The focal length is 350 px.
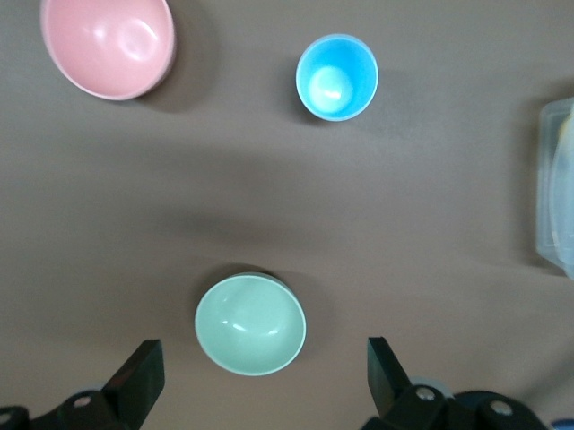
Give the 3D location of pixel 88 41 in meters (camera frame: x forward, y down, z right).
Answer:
(0.380, -0.193, -0.222)

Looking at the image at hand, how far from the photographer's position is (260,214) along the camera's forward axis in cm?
43.8

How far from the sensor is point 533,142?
40.1 centimetres

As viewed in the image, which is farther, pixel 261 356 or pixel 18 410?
pixel 261 356

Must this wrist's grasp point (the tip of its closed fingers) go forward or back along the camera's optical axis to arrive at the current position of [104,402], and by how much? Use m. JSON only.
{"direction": "back", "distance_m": 0.061}

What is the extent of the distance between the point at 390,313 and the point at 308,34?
1.182 feet

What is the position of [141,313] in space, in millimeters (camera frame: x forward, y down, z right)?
(478, 134, -205)

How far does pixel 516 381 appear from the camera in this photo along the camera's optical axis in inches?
18.51

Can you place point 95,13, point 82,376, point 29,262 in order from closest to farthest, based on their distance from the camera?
1. point 95,13
2. point 29,262
3. point 82,376

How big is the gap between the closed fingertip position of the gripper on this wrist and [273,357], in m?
0.307

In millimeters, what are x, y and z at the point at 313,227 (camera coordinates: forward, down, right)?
(439, 15, 31)

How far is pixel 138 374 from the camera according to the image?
0.125 meters

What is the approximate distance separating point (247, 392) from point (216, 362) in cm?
10.3

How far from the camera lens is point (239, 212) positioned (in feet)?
1.441

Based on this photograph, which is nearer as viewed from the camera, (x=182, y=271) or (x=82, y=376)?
(x=182, y=271)

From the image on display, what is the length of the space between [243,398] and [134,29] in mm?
500

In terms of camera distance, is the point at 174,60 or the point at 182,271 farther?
the point at 182,271

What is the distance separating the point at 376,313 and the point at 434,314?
0.076 meters

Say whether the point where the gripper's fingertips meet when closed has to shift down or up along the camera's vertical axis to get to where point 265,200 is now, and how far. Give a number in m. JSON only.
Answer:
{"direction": "up", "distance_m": 0.080}

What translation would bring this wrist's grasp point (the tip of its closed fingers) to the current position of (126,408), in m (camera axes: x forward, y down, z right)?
(-0.048, 0.005, -0.044)

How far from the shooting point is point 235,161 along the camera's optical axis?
1.394 ft

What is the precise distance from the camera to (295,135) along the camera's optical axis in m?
0.414

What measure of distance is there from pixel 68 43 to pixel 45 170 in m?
0.164

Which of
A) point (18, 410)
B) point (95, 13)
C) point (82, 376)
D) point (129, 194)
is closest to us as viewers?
point (18, 410)

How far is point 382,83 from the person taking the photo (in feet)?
1.300

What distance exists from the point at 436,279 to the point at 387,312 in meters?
0.077

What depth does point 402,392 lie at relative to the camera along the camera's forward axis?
0.363 ft
